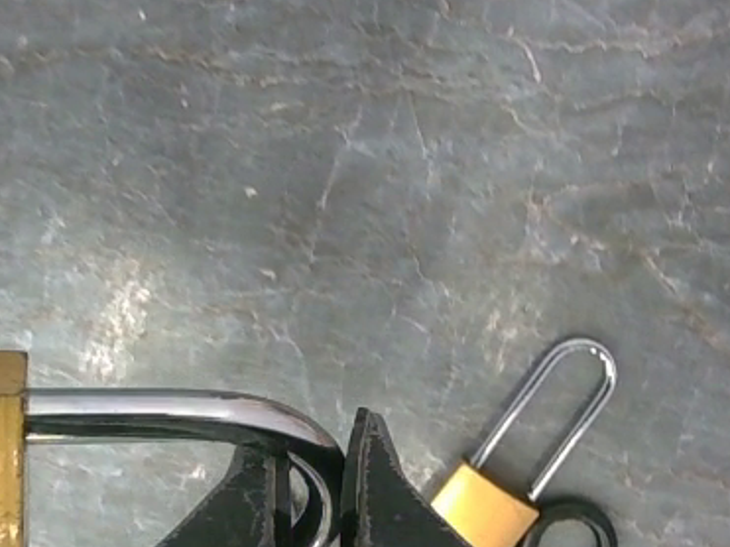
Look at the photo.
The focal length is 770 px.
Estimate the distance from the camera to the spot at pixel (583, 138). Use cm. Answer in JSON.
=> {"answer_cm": 23.3}
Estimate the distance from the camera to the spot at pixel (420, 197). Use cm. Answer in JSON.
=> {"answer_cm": 23.9}
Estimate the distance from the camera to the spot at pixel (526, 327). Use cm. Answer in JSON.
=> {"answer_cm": 24.2}
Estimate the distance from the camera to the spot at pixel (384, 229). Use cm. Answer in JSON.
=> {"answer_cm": 24.1}
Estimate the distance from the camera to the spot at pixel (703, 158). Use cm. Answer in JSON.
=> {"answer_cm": 23.2}
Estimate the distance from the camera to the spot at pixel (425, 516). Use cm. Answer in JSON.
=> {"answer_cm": 9.2}
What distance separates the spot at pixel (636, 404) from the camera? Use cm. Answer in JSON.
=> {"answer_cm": 24.3}
